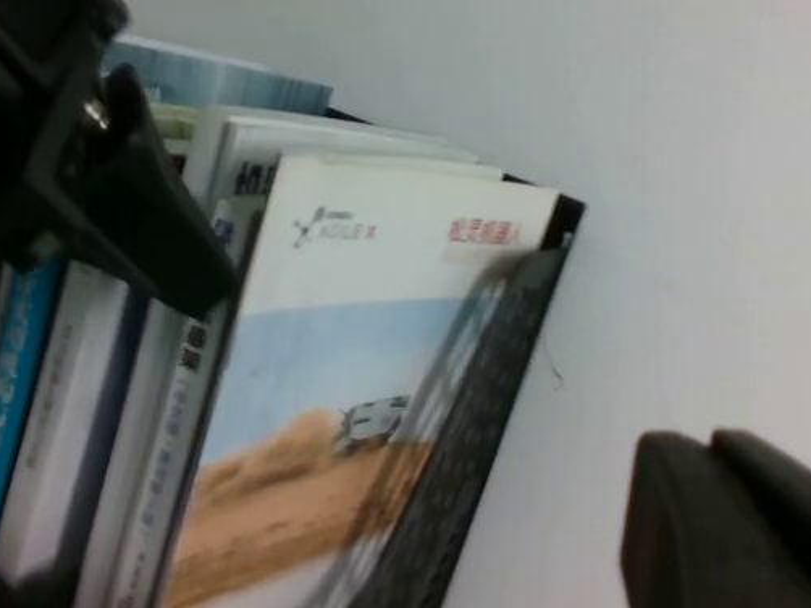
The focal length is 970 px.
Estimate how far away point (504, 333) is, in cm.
51.3
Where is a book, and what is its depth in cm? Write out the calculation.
Position in the image: (86, 366)
Edges: (27, 425), (110, 447)
Size in the image = sqrt((110 - 27)^2 + (447 - 425)^2) = 86 px
Actual size ≈ 3.4 cm
Depth = focal length * actual size / size in the image = 970 * 3.4 / 86 = 38.3 cm
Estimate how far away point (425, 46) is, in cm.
58.0
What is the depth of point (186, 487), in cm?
37.3
